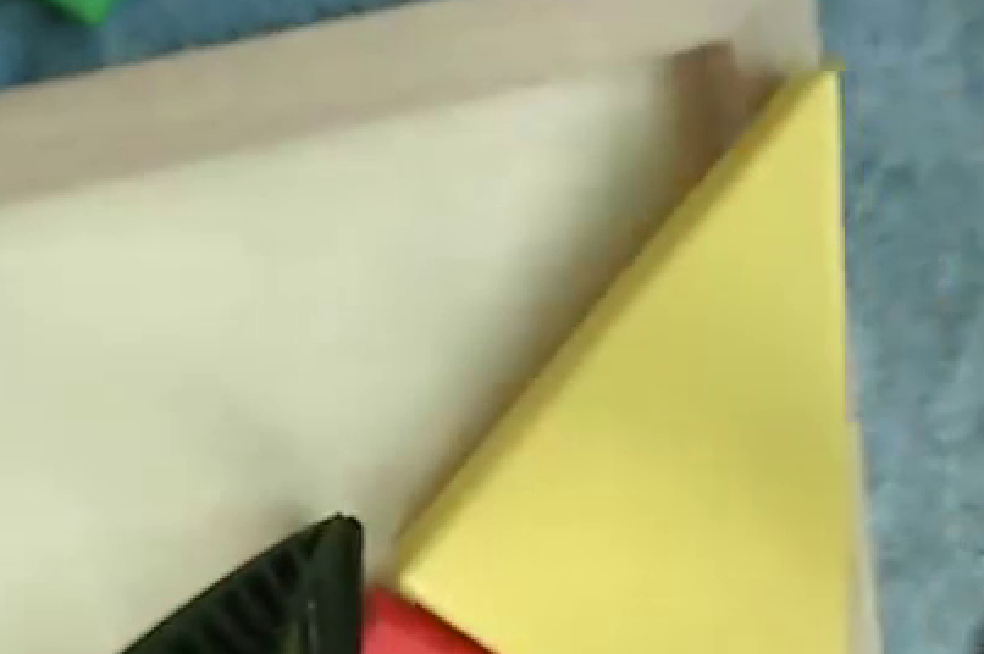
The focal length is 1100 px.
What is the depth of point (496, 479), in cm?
11.3
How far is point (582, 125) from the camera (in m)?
0.116
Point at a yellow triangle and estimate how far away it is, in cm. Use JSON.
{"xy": [645, 538], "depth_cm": 11.8}
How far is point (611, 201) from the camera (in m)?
0.119
